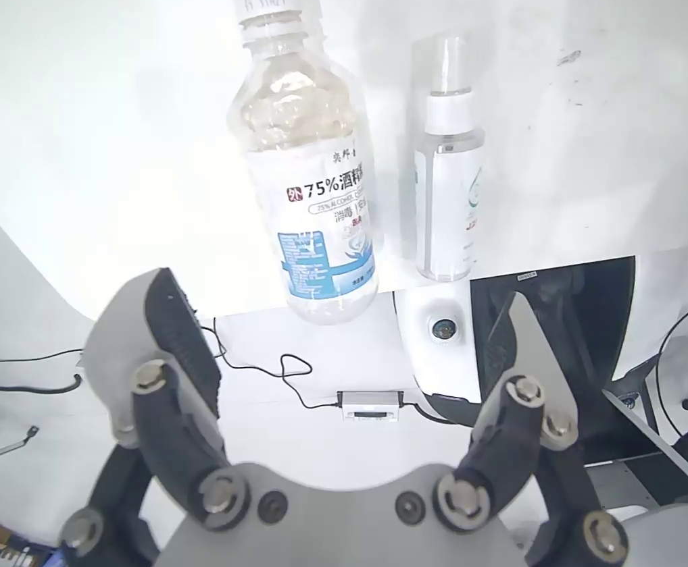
**Question:** What distance separates the spot at pixel (351, 510) from the camera?
**Answer:** Approx. 5.9 centimetres

**Question:** Seen from the camera, which is farther off, the spot at pixel (297, 112) or the spray bottle near (447, 191)?
**Answer:** The spray bottle near (447, 191)

**Question:** Does the camera see the spot at pixel (535, 277) at a greater distance than the spot at pixel (100, 52)?
**Answer:** Yep

**Question:** Depth difference? the spot at pixel (88, 475) vs. the spot at pixel (598, 67).
**Answer:** Approx. 183.8 centimetres

**Question:** distance camera the spot at pixel (655, 285)
**Answer:** Approx. 58.5 centimetres

